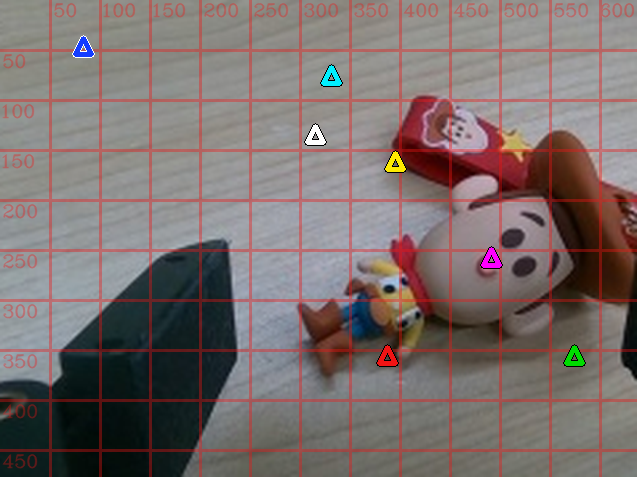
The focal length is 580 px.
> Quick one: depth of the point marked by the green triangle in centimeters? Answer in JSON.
{"value_cm": 12.8}
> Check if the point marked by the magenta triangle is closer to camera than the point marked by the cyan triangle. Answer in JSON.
{"value": true}
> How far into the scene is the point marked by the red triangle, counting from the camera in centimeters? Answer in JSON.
{"value_cm": 12.7}
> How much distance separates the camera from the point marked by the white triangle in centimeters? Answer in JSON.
{"value_cm": 16.0}
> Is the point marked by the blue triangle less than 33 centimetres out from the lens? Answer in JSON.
{"value": true}
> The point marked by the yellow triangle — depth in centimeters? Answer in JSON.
{"value_cm": 15.6}
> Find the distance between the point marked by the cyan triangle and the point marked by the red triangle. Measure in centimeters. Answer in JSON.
{"value_cm": 8.7}
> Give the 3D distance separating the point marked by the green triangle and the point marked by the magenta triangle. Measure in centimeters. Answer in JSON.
{"value_cm": 3.5}
